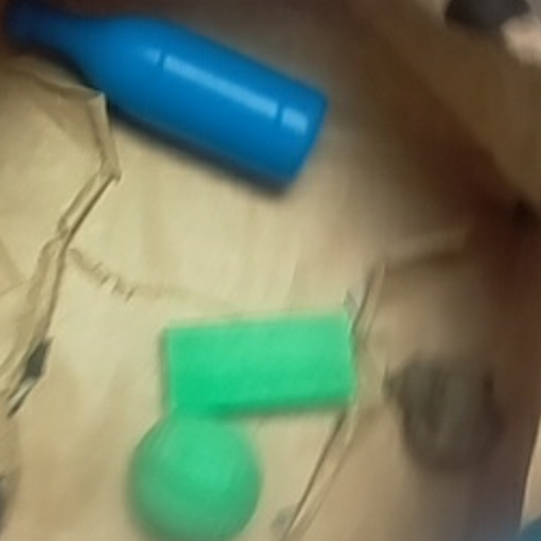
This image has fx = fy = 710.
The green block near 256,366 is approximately 0.032 metres in width.
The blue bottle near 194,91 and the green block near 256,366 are 0.091 metres apart.
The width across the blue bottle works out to 0.033 metres.
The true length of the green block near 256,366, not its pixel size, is 0.061 metres.
